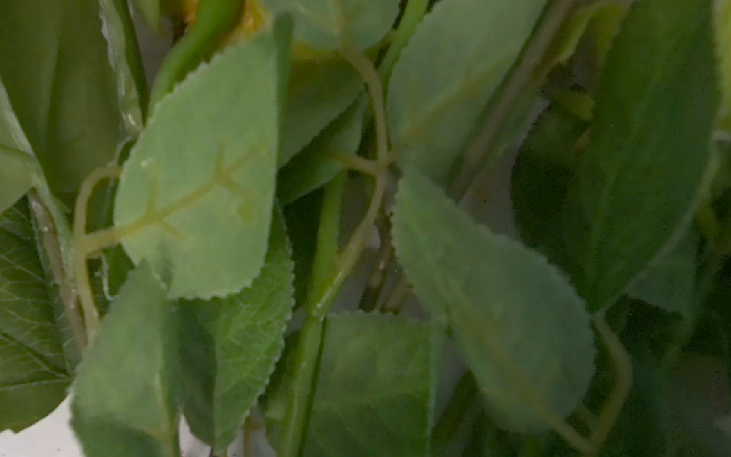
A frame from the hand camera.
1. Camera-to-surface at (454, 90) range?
11.0 cm
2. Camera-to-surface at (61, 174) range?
9.8 cm
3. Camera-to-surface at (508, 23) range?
11.1 cm
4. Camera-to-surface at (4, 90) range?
8.8 cm
